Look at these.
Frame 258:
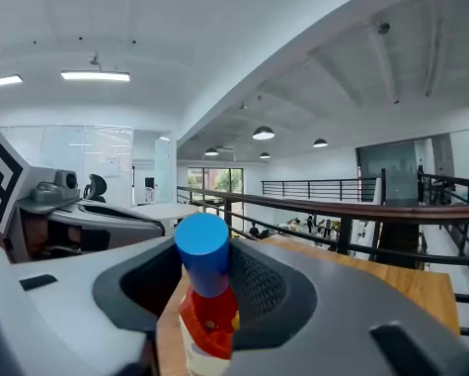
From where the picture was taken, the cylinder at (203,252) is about eight centimetres away.
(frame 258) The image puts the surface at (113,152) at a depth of two hundred sixty-one centimetres.
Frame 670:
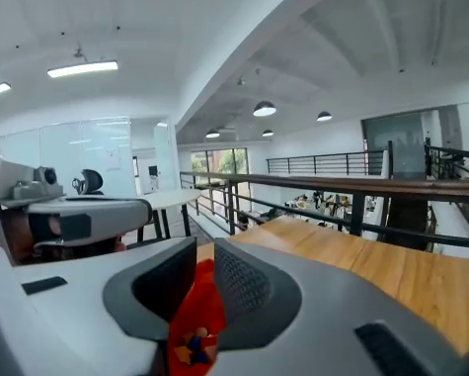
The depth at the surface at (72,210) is eight centimetres.
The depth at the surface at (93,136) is two hundred twenty-six centimetres.
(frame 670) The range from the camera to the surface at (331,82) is four hundred twenty-five centimetres.
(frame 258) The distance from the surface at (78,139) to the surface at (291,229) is four hundred twenty-one centimetres.
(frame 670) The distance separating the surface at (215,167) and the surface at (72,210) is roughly seven hundred fifty-one centimetres.
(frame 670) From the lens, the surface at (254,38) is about ninety-one centimetres away.
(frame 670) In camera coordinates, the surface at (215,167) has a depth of seven hundred forty-seven centimetres.
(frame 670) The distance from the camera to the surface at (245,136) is six hundred sixty-five centimetres.
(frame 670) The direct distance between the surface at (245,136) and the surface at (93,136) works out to five hundred eighty-three centimetres.
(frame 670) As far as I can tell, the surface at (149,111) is two hundred eighty-three centimetres from the camera.
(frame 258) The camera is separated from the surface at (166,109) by three hundred eighteen centimetres.
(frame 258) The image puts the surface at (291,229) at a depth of one hundred seventeen centimetres.
